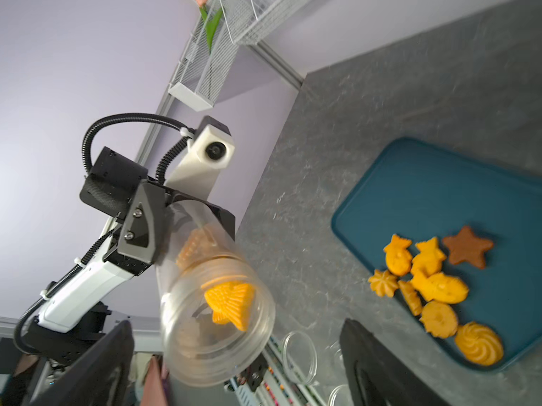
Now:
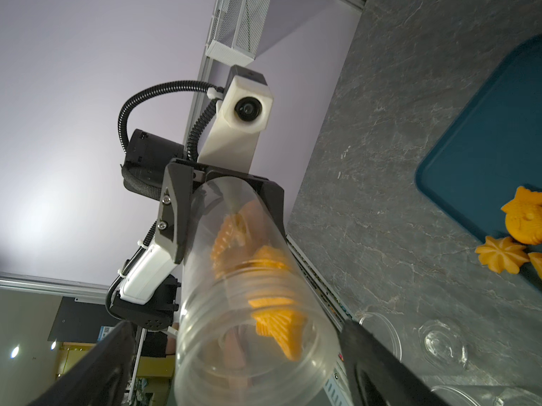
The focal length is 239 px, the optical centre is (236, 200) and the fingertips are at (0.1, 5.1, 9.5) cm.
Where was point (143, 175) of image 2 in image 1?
[105, 190]
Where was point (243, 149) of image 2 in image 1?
[206, 181]
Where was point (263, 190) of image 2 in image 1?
[219, 215]
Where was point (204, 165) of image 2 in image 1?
[170, 189]
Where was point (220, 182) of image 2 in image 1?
[186, 204]
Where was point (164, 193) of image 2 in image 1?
[136, 207]
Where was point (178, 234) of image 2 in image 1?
[155, 239]
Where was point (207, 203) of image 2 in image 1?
[177, 218]
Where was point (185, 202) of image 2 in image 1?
[160, 215]
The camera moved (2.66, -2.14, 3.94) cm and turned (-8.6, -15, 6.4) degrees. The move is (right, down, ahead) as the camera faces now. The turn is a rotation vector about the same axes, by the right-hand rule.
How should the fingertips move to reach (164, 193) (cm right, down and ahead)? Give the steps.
Match in image 1: (136, 207)
Lens distortion: small
Without the rotation = (136, 207) rotated by (8.6, 15, -6.4) degrees = (203, 179)
Shift in x = 203 - 164 = 39 px
Pixels from centre = 203 - 236 = -33 px
Depth = (focal length * move right - pixels from centre * move ahead) / shift = (239 * 2.66 - (-33) * 3.94) / 39 = (635.74 - (-130.02)) / 39 = 765.76 / 39 = 19.6 cm
Right of the camera = (x - centre x) * depth / focal length = (164 - 236) * 19.6 / 239 = -5.9 cm
Down from the camera = (y - centre y) * depth / focal length = (193 - 200) * 19.6 / 239 = -0.6 cm
Offset = (right, down, depth) - fingertips = (-5.9, -0.6, 19.6) - (0.1, 5.1, 9.5) = (-6.0, -5.7, 10.1) cm
Is that point where the fingertips would close? no
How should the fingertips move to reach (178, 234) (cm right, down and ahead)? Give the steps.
Match in image 1: (155, 239)
Lens distortion: small
Without the rotation = (155, 239) rotated by (8.6, 15, -6.4) degrees = (224, 206)
Shift in x = 224 - 178 = 46 px
Pixels from centre = 224 - 236 = -12 px
Depth = (focal length * move right - pixels from centre * move ahead) / shift = (239 * 2.66 - (-12) * 3.94) / 46 = (635.74 - (-47.28)) / 46 = 683.02 / 46 = 14.8 cm
Right of the camera = (x - centre x) * depth / focal length = (178 - 236) * 14.8 / 239 = -3.6 cm
Down from the camera = (y - centre y) * depth / focal length = (234 - 200) * 14.8 / 239 = 2.1 cm
Offset = (right, down, depth) - fingertips = (-3.6, 2.1, 14.8) - (0.1, 5.1, 9.5) = (-3.7, -3.0, 5.3) cm
Is that point where the fingertips would close? no
